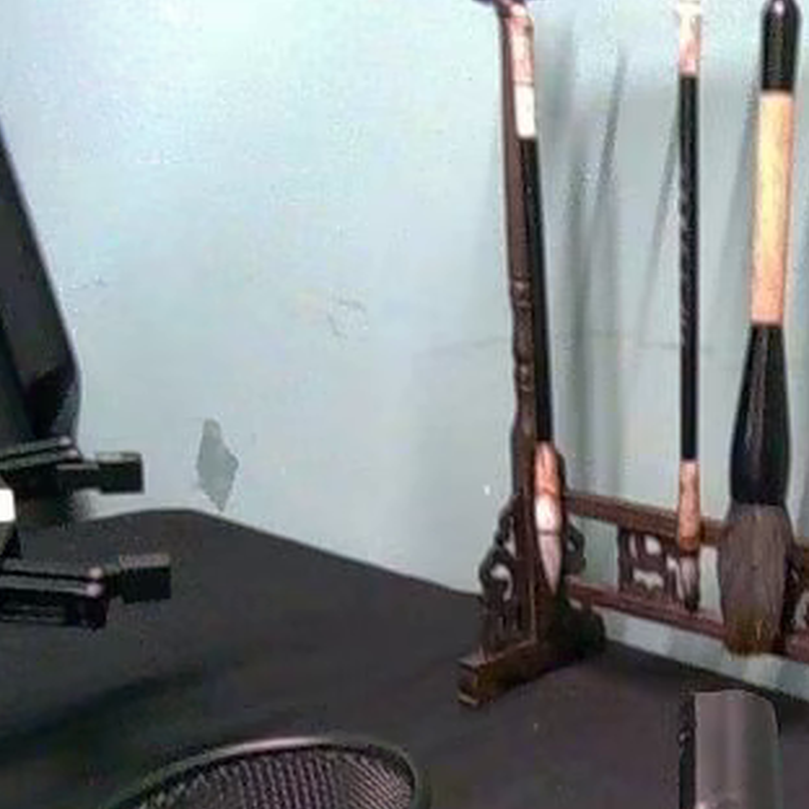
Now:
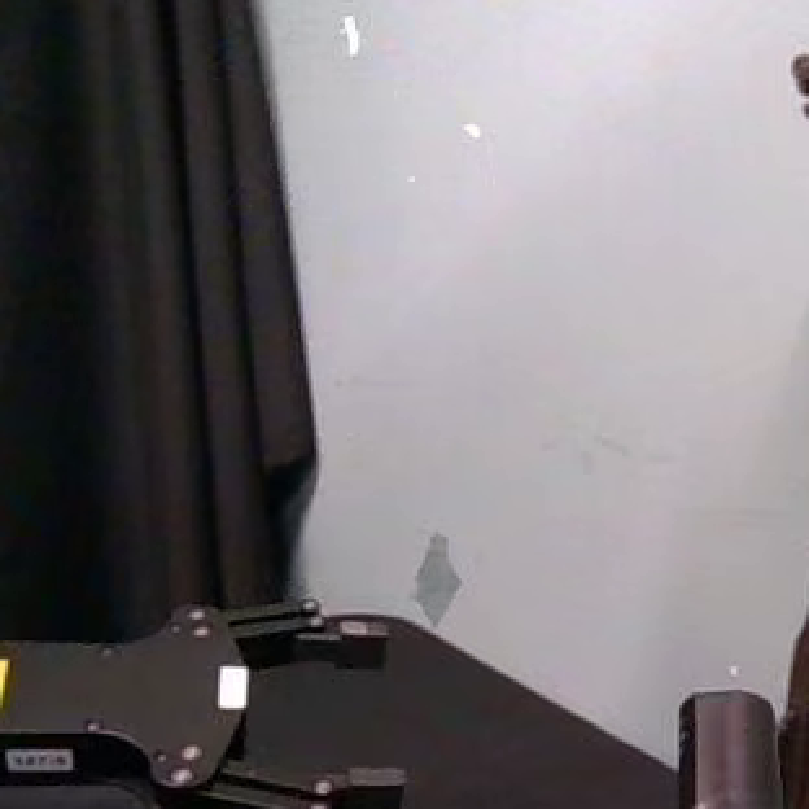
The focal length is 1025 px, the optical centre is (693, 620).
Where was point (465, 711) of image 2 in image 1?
[255, 571]
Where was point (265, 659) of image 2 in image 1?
[31, 491]
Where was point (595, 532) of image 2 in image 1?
[349, 388]
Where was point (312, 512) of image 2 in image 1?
[80, 419]
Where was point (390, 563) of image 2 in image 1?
[168, 457]
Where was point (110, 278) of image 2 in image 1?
out of view
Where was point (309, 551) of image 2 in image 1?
hidden
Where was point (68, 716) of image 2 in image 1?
out of view
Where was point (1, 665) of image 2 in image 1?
out of view
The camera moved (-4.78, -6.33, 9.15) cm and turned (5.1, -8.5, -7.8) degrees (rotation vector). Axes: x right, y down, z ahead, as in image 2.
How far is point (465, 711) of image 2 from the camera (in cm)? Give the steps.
Match in image 1: (255, 571)
Lens distortion: small
With the camera's turn undone = (255, 571) rotated by (-5.1, 8.5, 7.8) degrees = (430, 616)
Disparity in y = 616 − 711 = -95 px
Pixels from centre = 616 − 620 = -4 px
Depth = (focal length × move down − pixels from centre × move ahead) / disparity = (1025 × (-6.33) − (-4) × 9.15) / (-95) = (-6488.25 − (-36.6)) / (-95) = -6451.65 / (-95) = 67.9 cm
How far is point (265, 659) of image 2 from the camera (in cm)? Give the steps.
Match in image 1: (31, 491)
Lens distortion: small
With the camera's turn undone = (31, 491) rotated by (-5.1, 8.5, 7.8) degrees = (249, 518)
Disparity in y = 518 − 659 = -141 px
Pixels from centre = 518 − 620 = -102 px
Depth = (focal length × move down − pixels from centre × move ahead) / disparity = (1025 × (-6.33) − (-102) × 9.15) / (-141) = (-6488.25 − (-933.3)) / (-141) = -5554.95 / (-141) = 39.4 cm
